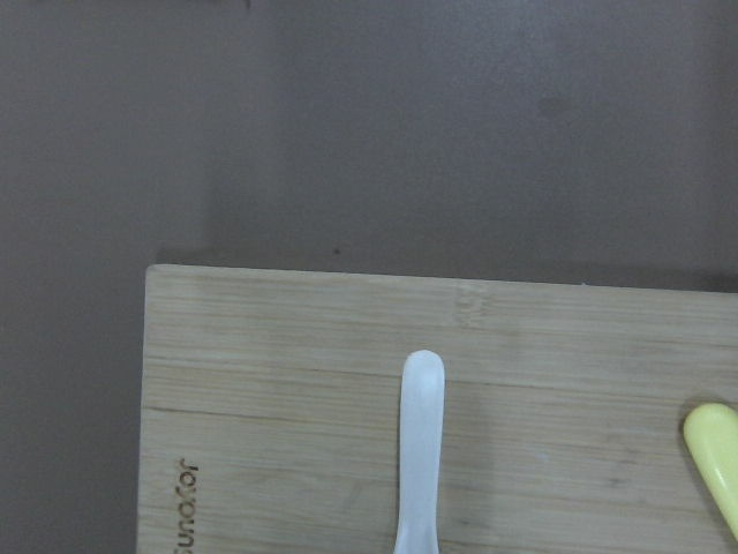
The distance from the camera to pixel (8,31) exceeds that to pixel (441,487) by 3.4cm.
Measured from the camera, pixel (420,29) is 23.5cm away.
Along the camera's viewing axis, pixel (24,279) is 26.0cm out.
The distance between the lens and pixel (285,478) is 23.0cm.
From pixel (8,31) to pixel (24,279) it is 12.0cm.
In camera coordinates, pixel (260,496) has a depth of 23.1cm.
